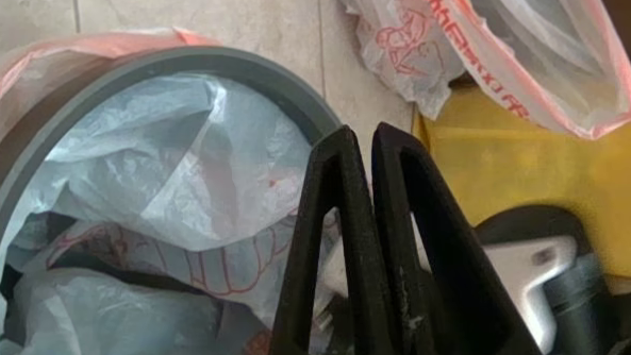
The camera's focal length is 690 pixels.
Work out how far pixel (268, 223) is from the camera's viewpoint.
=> 0.403 m
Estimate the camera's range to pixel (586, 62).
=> 0.686 m
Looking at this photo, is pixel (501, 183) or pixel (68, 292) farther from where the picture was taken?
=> Pixel (501, 183)
